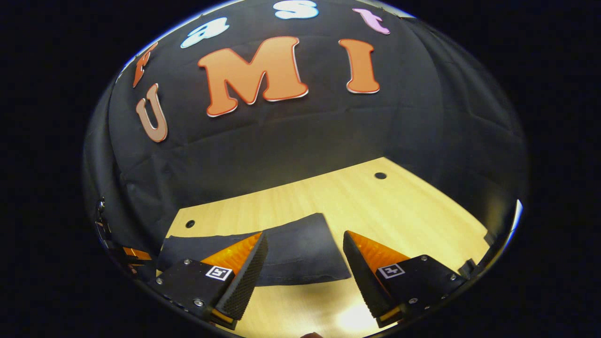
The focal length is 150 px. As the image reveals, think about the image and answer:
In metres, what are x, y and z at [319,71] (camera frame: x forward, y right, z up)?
(0.427, 0.063, 0.416)

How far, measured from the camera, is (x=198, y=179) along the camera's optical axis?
0.571 metres

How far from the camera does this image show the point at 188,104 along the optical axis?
1.271 feet

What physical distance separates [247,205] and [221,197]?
191mm

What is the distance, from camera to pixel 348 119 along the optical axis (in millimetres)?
567

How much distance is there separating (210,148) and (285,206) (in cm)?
38.8

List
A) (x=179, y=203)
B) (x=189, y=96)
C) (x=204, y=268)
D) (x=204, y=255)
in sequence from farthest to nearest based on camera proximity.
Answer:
(x=179, y=203) → (x=189, y=96) → (x=204, y=255) → (x=204, y=268)

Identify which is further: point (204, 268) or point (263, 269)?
point (263, 269)

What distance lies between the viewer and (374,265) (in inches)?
3.08

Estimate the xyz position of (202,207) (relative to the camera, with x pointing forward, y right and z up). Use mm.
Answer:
(587, -470, -184)

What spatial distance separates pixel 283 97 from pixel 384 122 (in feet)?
1.554

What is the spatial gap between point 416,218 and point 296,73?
668mm

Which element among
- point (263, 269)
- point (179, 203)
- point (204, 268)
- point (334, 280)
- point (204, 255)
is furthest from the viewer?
point (179, 203)

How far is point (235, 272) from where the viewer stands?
0.247 feet

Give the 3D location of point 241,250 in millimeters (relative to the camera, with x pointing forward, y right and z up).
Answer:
(107, -52, -76)

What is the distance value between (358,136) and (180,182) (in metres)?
0.880

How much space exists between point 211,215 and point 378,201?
2.116 feet

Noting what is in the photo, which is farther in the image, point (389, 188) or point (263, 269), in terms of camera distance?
point (389, 188)

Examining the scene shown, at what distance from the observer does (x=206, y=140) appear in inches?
19.22

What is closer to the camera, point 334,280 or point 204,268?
point 204,268

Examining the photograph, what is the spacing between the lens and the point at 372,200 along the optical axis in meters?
0.475

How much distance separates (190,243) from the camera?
0.357m

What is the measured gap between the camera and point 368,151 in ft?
2.229
